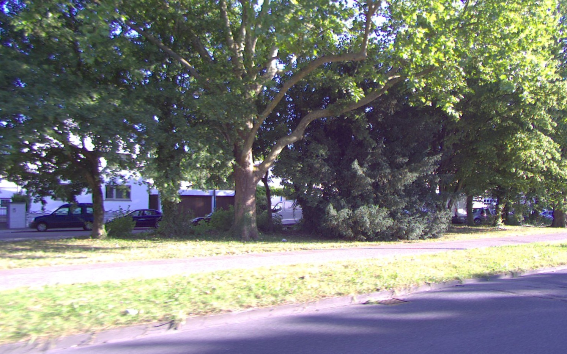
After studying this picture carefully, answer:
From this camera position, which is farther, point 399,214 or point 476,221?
point 476,221

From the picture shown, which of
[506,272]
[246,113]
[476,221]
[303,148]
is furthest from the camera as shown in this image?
[476,221]

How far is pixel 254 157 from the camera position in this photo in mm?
21394

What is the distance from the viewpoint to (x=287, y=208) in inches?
927

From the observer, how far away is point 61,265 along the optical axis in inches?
357

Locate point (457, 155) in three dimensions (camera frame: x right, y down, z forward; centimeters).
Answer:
(994, -115, 2143)

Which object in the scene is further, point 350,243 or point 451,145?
point 451,145

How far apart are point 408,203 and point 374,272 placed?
10.6 m

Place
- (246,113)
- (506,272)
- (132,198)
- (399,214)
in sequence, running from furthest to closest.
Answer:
(132,198)
(399,214)
(246,113)
(506,272)

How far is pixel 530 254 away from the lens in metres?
10.9

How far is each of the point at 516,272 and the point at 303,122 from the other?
10.2 metres

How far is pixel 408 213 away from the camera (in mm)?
17932

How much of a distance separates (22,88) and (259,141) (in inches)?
421

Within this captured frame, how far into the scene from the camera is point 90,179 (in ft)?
48.0

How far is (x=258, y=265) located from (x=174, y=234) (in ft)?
26.5

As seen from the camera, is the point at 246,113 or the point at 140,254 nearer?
the point at 140,254

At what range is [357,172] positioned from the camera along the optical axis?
15690 millimetres

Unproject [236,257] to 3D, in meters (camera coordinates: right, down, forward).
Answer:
(-1.28, 2.12, 10.05)

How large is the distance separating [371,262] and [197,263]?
14.3 ft

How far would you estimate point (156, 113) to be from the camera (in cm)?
1264

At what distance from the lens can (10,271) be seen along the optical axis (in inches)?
317

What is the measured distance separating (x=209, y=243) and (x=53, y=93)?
6810 millimetres

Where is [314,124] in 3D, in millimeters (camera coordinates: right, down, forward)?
(1636, -2597, 19680)
